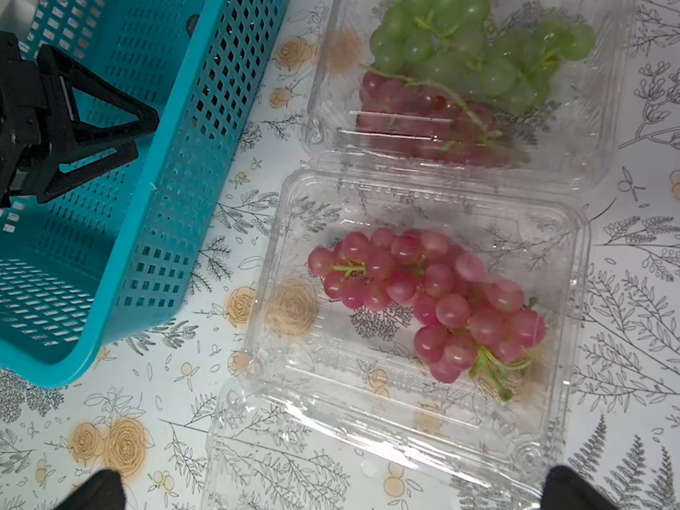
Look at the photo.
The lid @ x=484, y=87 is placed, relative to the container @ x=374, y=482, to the right in this shot.
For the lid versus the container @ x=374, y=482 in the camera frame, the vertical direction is up.
